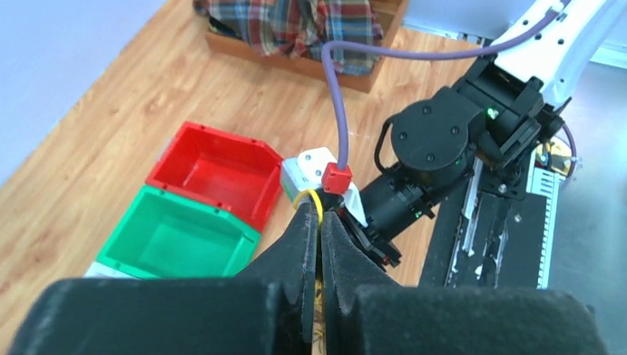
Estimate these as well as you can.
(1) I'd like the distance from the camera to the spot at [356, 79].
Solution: 706 mm
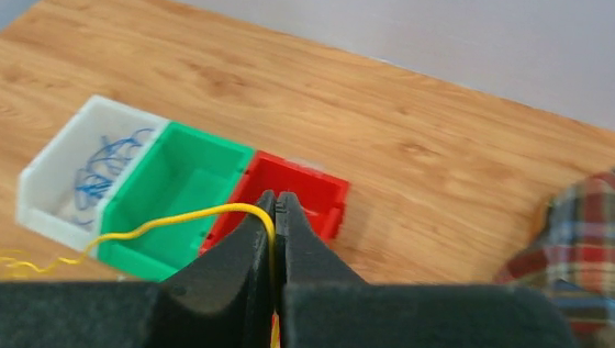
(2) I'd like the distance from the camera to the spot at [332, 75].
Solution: 747 mm
